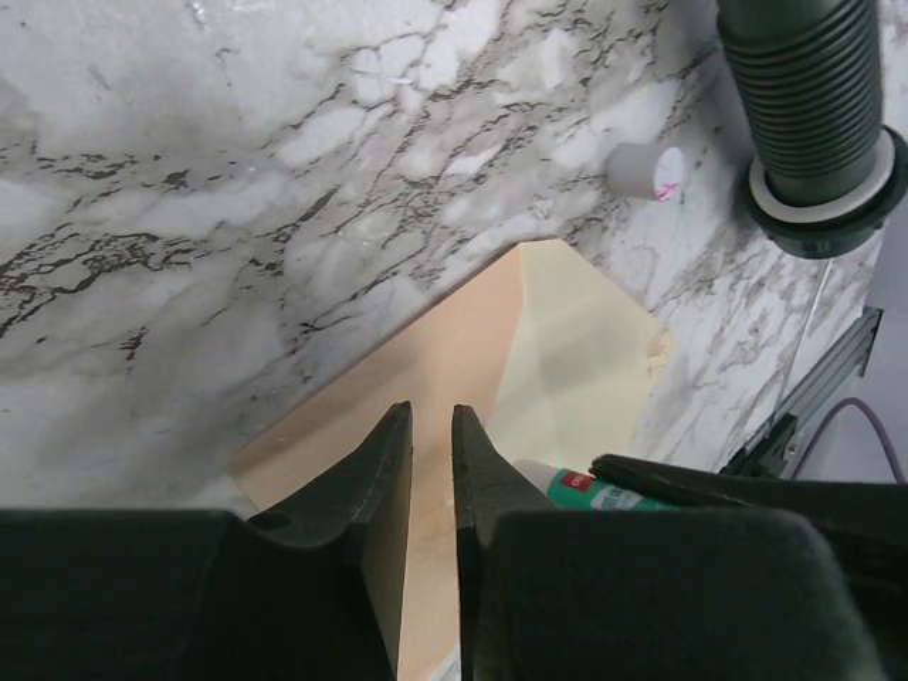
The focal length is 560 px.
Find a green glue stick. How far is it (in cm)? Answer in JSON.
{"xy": [569, 488], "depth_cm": 16.5}
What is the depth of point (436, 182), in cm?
15.9
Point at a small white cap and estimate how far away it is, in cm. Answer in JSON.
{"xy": [641, 170], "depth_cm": 20.0}
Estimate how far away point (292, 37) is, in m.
0.120
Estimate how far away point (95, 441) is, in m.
0.121
